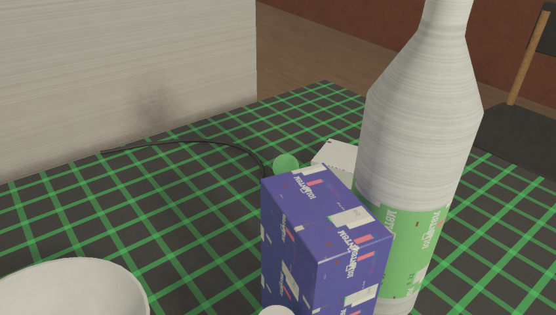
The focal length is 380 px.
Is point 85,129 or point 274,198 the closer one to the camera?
point 274,198

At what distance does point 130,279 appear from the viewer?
0.370m

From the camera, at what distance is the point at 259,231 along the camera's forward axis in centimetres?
49.7

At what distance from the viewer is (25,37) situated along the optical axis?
0.759 m

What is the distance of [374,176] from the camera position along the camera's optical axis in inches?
12.10

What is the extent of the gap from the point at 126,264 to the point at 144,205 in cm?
10.4

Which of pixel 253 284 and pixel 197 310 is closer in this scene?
pixel 197 310

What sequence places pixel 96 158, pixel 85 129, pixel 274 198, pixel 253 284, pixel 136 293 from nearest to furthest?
pixel 274 198
pixel 136 293
pixel 253 284
pixel 96 158
pixel 85 129

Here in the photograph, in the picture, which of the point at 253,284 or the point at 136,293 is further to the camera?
the point at 253,284

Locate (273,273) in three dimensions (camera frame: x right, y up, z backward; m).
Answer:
(-0.004, -0.104, -0.336)

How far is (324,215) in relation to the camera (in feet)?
0.900

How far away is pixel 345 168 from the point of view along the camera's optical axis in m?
0.564

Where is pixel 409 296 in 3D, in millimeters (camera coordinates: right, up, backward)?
(131, -138, -375)

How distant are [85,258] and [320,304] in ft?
0.849

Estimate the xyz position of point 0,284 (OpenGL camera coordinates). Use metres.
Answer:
(-0.268, -0.123, -0.364)

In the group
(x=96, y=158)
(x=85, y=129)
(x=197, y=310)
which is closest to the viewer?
(x=197, y=310)

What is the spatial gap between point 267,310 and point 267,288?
0.090m

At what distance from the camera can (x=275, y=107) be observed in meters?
0.797

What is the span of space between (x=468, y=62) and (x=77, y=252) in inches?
18.39

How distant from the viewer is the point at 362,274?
0.269 m

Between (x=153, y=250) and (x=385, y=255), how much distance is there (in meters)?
0.309

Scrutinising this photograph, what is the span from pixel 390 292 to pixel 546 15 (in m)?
1.415

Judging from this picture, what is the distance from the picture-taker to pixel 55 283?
0.386 meters
